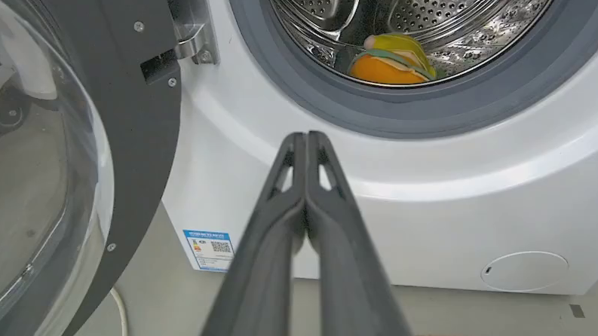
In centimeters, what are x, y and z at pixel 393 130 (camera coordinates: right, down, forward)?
(10.1, -4.1, 39.6)

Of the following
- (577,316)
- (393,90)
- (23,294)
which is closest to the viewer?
(23,294)

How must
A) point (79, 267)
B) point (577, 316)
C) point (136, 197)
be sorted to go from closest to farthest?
point (79, 267) → point (136, 197) → point (577, 316)

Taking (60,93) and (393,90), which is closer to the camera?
(60,93)

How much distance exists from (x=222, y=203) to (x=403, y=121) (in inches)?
10.00

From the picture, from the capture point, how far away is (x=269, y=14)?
0.339 m

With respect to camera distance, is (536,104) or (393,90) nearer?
(536,104)

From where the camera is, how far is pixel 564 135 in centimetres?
36.7

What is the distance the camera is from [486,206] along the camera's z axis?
0.429m

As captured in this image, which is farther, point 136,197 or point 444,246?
point 444,246

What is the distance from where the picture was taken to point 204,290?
2.085 ft

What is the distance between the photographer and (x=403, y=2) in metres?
0.633

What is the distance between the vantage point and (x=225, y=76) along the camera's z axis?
14.72 inches

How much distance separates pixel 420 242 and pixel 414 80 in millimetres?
218

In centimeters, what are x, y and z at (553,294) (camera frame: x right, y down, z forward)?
(39.8, 20.0, 58.2)

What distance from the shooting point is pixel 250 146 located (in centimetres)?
42.1

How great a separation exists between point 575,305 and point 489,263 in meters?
0.191

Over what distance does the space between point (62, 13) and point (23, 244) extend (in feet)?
0.587

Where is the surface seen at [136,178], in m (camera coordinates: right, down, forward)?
(-0.142, 0.009, 0.326)

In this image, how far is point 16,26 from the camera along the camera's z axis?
21.1 cm

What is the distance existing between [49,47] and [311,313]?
49.3 cm

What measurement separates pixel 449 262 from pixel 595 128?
0.847 feet

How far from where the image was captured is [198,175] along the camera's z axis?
1.502ft
